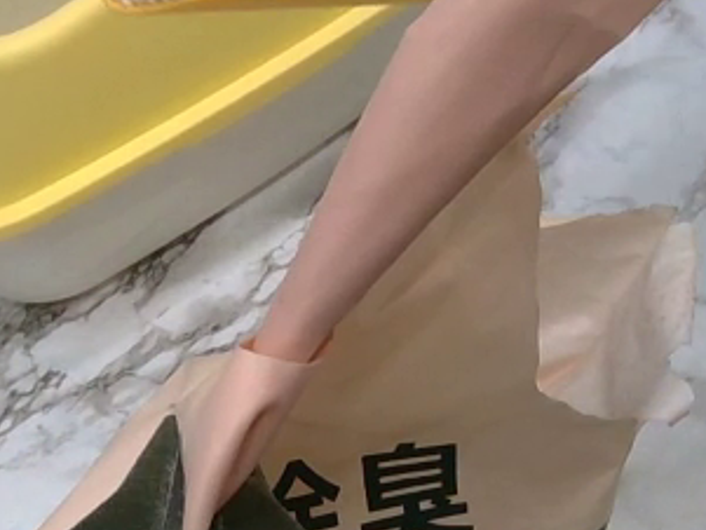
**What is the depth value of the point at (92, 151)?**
Approximately 39.7 centimeters.

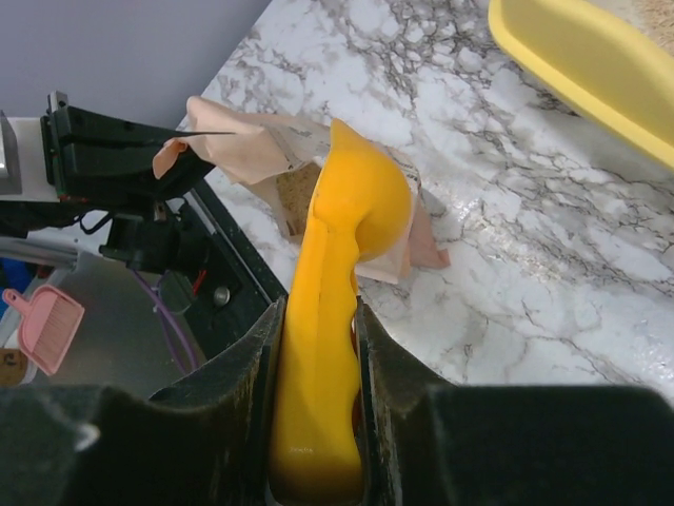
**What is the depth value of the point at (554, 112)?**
Approximately 43.4 centimeters.

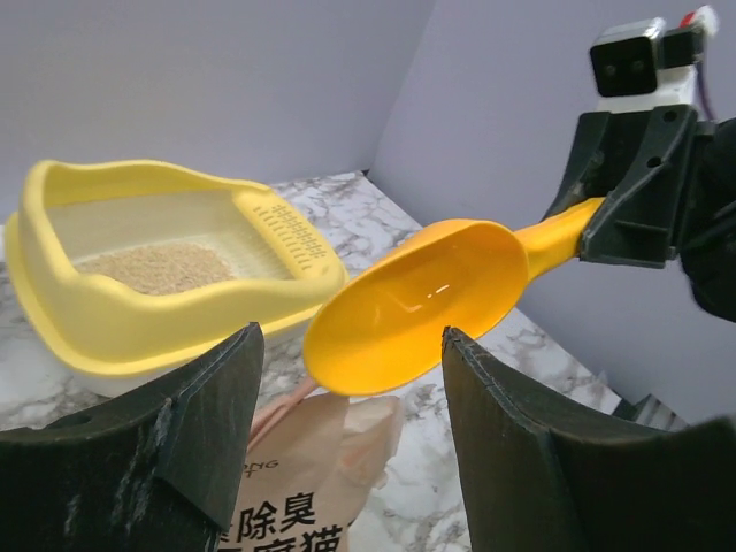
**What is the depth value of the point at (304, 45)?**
Approximately 73.1 centimeters.

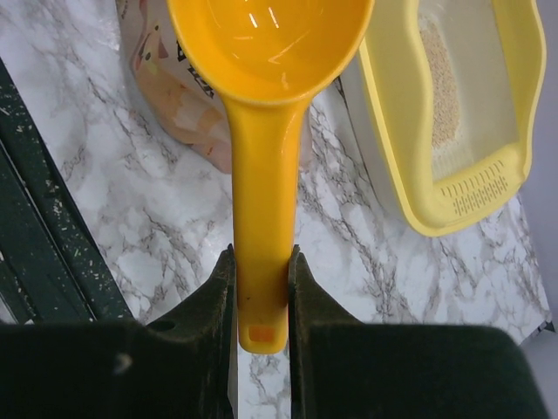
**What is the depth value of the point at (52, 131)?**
Approximately 35.4 centimeters.

